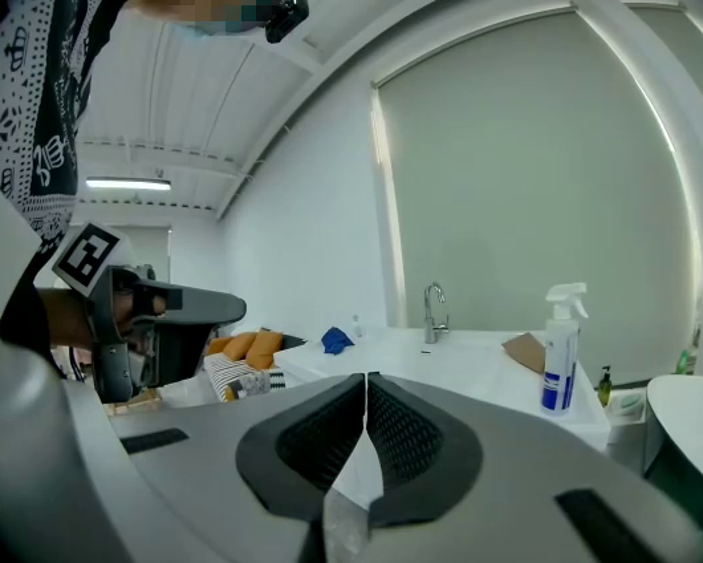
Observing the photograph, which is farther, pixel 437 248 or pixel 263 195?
pixel 263 195

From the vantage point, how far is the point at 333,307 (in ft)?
4.35

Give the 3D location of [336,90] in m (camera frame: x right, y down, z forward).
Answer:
(-0.155, -1.571, 1.259)

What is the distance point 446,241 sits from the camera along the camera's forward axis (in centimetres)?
94.9

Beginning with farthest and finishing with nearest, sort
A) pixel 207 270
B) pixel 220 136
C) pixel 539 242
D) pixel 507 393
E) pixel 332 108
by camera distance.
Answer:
pixel 207 270 → pixel 220 136 → pixel 332 108 → pixel 539 242 → pixel 507 393

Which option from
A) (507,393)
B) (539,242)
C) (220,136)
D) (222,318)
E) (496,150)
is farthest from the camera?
(220,136)

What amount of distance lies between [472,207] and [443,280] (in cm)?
40.1

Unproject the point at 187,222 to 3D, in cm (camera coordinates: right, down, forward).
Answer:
(-335.4, -116.5, 336.6)

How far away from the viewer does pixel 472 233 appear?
85.0 centimetres

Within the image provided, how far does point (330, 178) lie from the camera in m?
1.31

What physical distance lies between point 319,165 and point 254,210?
1.44 meters

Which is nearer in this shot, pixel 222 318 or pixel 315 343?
pixel 222 318

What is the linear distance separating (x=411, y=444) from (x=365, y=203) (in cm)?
115.3

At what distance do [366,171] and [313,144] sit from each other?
29.84 inches

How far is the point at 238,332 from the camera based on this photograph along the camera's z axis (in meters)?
2.37

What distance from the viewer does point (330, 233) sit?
1319 mm

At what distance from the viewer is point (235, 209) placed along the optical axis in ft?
10.16

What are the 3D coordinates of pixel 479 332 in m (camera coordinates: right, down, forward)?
(0.509, 0.209, 0.694)

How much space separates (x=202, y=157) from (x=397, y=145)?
269.1cm

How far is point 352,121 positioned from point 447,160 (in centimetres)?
73.6

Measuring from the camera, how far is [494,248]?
0.79 meters

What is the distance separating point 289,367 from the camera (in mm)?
734

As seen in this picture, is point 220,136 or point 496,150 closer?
point 496,150
